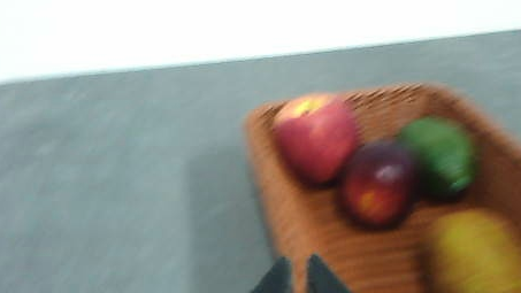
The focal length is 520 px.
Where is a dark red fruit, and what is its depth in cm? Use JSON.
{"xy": [381, 184], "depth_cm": 35.9}
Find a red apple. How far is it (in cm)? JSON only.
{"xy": [316, 137], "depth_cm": 40.1}
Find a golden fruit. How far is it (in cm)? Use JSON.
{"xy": [482, 268], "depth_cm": 28.7}
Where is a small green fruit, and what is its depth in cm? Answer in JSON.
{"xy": [439, 154], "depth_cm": 38.9}
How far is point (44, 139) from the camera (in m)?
0.55
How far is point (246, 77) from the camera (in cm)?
68.4
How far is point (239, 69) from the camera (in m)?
0.71
